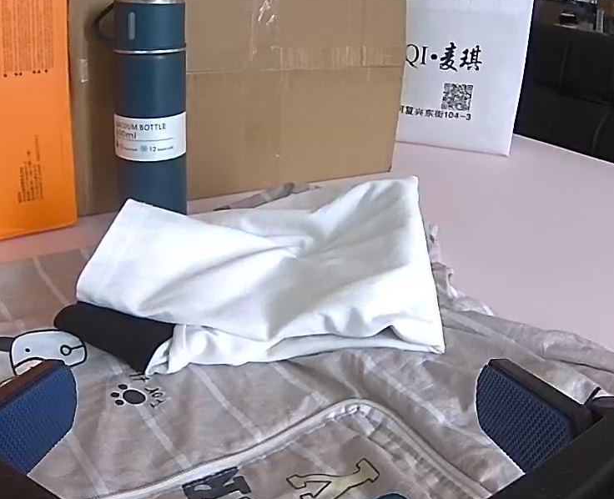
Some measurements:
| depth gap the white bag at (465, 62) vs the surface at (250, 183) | 5.7 inches. |
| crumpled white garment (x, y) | (285, 279) |
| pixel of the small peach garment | Not found. |
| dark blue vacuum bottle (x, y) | (149, 103) |
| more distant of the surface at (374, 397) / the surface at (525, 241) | The surface at (525, 241). |
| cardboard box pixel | (244, 62) |
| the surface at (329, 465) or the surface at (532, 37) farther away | The surface at (532, 37). |
